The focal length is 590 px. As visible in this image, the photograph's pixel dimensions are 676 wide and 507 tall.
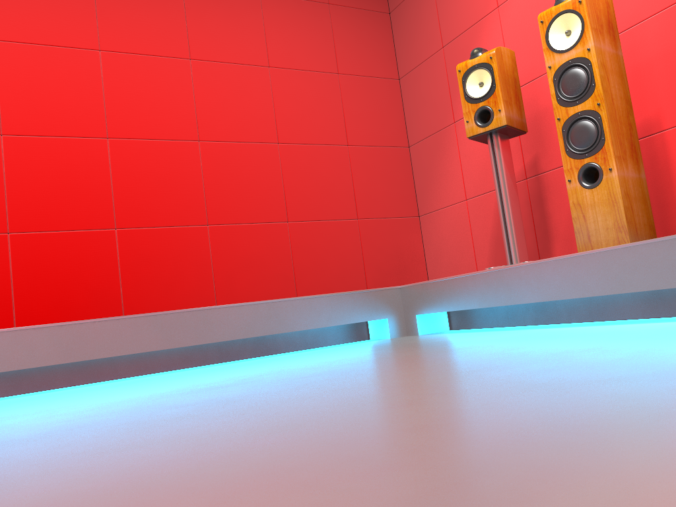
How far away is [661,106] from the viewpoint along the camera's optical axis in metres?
2.52

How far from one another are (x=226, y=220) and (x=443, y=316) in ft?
4.49

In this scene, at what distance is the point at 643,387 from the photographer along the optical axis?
2.56ft

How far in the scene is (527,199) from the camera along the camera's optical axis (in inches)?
126

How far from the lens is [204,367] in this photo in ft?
8.21

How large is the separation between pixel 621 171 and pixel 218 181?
2.16 meters

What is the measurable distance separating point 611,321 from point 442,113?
2.05m

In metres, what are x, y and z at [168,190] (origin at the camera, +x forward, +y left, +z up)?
(3.28, 0.95, 0.35)

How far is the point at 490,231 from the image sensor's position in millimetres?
3478

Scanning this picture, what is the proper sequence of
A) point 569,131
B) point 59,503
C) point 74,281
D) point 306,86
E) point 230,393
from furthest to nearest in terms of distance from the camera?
1. point 306,86
2. point 74,281
3. point 569,131
4. point 230,393
5. point 59,503

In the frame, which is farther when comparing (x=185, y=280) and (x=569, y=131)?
(x=185, y=280)

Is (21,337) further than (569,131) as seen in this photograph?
No

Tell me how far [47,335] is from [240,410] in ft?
4.74

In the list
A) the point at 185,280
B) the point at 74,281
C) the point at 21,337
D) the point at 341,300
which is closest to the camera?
the point at 21,337

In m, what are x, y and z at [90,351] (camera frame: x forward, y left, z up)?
(2.24, 0.95, -0.37)

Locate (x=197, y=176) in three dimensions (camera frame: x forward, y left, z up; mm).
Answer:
(3372, 808, 443)

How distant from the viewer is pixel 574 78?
7.37ft

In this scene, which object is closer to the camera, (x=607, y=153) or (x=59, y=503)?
(x=59, y=503)

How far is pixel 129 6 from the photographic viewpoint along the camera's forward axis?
3.34m

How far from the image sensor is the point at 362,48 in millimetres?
4070

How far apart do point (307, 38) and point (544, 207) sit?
6.27ft

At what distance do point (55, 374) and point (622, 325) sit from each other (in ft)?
6.91

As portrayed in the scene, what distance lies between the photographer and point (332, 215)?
12.3 feet
